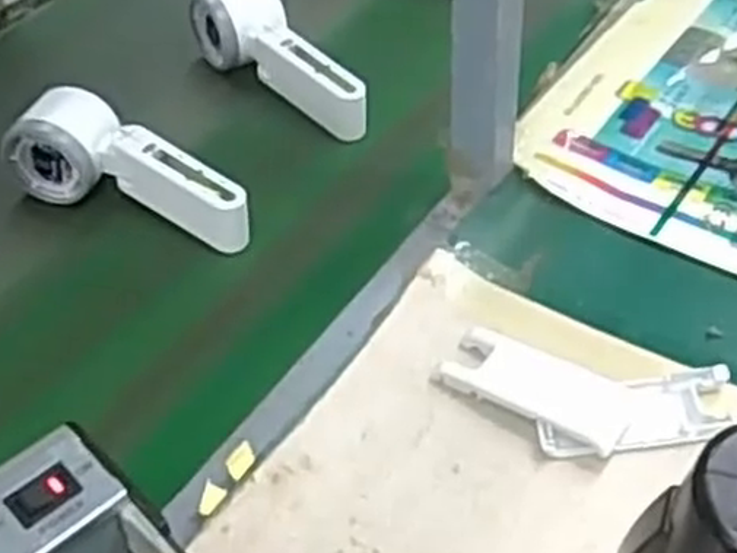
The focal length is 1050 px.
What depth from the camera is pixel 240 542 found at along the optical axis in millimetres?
492

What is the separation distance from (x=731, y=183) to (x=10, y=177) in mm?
474

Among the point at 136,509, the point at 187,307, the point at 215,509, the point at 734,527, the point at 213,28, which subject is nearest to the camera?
the point at 734,527

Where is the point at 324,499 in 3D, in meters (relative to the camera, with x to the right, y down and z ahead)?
(-0.021, 0.108, 0.515)

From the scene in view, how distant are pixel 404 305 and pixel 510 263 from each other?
77 millimetres

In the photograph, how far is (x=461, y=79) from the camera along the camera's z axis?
608 millimetres

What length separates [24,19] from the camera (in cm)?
89.5

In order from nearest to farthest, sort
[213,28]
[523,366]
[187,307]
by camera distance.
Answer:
[523,366], [187,307], [213,28]

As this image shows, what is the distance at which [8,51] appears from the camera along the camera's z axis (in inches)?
33.86

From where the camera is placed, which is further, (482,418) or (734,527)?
(482,418)

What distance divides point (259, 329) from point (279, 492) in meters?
0.14

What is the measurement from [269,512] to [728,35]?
53.6 centimetres

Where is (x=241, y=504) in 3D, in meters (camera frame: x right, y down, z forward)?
(-0.059, 0.107, 0.505)

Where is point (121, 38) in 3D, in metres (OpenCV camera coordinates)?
(-0.198, -0.192, 0.867)

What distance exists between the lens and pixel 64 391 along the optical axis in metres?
0.58

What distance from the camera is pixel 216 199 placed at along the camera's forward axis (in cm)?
64.5

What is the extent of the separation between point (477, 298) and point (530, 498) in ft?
0.43

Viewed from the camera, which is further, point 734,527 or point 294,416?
point 294,416

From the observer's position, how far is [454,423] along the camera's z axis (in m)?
0.55

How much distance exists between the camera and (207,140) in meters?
0.74

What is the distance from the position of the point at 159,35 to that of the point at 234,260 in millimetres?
295

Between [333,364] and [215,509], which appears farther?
[333,364]

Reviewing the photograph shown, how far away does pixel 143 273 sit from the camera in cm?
65.3
